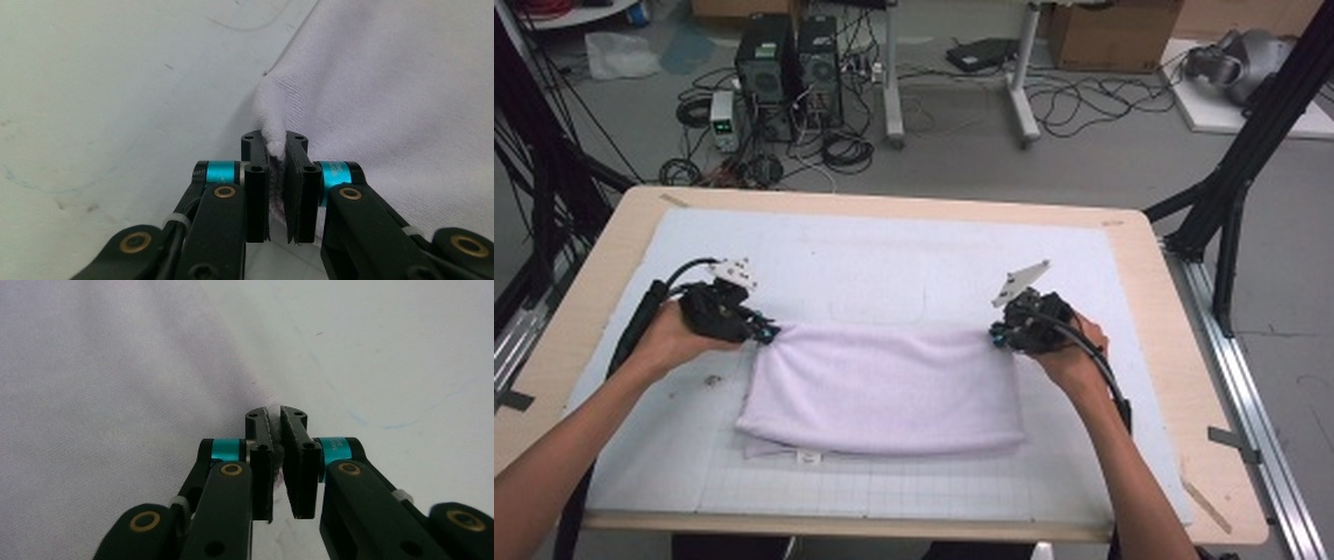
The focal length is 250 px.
Operator: Need to know how much deeper the point at (393,52) is than the point at (284,66). (in centimetres)
Robot: Close to 2.3 cm.
Operator: depth from camera for the cloth at (372,87)
(in centimetres)
Robot: Somewhere near 14.5 cm.
Operator: Tell me: the point at (463,200) or the point at (331,63), which is nearer the camera?
Robot: It's the point at (463,200).
Operator: What's the distance to the point at (490,119) from the camera position? (in centimetres)
Robot: I'd estimate 14.4 cm.
